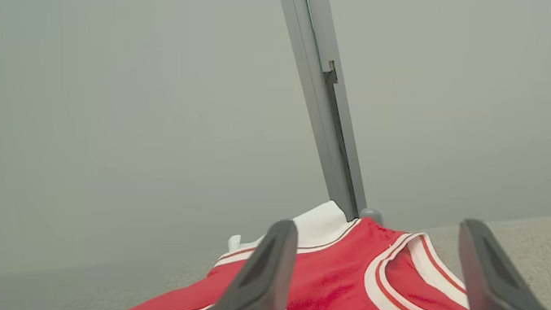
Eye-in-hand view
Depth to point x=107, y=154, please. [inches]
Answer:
It's about 31.8in away.
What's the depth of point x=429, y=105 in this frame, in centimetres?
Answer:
Roughly 59.7cm.
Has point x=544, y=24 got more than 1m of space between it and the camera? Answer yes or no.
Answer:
no
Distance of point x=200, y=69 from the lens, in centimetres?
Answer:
70.0cm from the camera.
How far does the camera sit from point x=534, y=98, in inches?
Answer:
That's 21.1in.
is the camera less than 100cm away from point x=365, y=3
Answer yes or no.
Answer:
yes
